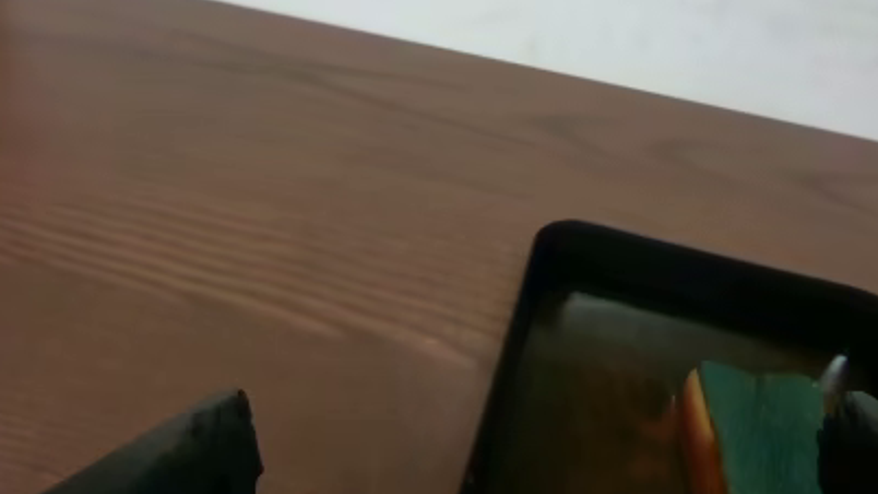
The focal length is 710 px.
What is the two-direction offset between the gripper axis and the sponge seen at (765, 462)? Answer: 8.5 centimetres to the right; 14.1 centimetres down
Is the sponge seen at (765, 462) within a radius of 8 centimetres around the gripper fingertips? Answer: No
